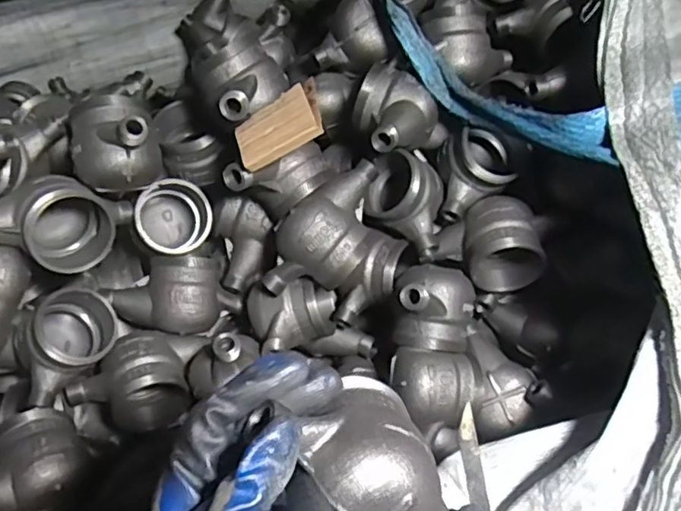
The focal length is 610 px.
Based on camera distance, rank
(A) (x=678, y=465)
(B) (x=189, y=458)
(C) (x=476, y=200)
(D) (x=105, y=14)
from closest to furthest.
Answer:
1. (B) (x=189, y=458)
2. (A) (x=678, y=465)
3. (C) (x=476, y=200)
4. (D) (x=105, y=14)

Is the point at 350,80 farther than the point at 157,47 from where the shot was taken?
No

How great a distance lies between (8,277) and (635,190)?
0.55m

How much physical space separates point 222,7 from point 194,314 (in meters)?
0.68

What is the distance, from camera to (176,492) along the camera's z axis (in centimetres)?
28.9

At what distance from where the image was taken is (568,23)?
0.62 m

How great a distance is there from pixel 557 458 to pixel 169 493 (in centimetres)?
32.3

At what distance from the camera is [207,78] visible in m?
0.58

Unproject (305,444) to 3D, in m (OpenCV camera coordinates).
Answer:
(-0.018, 0.096, 0.308)

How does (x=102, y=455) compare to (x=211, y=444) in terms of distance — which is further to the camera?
(x=102, y=455)

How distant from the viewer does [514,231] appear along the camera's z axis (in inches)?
23.92

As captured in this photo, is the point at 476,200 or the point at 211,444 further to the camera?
the point at 476,200

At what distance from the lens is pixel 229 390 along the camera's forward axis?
30.1 centimetres

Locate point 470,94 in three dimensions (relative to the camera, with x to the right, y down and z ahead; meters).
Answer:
(0.128, -0.159, 0.599)

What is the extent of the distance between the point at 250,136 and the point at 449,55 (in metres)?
0.24

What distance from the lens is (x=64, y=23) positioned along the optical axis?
40.33 inches

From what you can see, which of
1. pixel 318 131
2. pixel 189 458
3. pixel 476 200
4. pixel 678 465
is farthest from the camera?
pixel 476 200

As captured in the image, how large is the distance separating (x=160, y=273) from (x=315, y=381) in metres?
0.38

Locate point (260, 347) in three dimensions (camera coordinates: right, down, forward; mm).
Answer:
(-82, 94, 617)

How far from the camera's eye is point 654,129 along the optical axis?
1.615 feet

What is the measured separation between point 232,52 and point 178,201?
0.19 metres

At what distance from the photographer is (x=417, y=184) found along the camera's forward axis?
623 millimetres

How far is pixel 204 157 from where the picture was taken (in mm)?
643
